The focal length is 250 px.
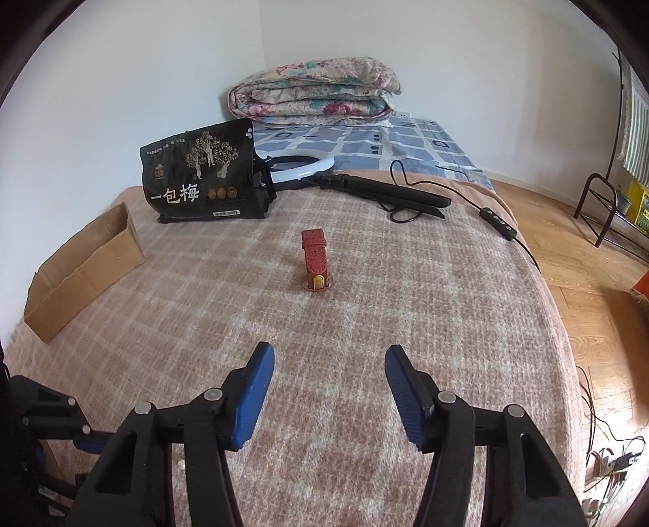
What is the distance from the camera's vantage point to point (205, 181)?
32.8cm

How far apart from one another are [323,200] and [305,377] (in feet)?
0.923

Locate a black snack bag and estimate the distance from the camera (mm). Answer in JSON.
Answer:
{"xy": [200, 174], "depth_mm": 324}

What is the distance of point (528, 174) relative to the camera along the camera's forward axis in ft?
3.793

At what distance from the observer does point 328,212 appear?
0.351 m

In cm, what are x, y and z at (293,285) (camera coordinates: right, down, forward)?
(-3.4, 0.4, 25.1)

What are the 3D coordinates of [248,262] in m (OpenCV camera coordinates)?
(-0.091, -0.022, 0.283)

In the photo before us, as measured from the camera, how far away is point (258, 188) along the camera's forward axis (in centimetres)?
32.9

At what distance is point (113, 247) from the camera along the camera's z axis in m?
0.254

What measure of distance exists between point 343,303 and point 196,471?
0.646ft

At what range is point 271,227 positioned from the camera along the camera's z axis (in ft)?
1.092

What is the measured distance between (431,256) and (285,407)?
0.222 metres

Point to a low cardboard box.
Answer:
[81,275]

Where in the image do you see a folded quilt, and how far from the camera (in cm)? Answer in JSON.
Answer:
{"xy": [316, 93], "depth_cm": 82.7}

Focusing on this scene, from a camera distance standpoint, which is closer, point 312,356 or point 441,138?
point 312,356

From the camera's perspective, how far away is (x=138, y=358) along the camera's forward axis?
19.2 cm

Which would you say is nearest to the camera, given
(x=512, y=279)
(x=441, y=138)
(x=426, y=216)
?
(x=512, y=279)

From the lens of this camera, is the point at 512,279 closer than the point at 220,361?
No

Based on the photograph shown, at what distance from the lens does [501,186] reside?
4.020 ft

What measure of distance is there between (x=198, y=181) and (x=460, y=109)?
148.7cm
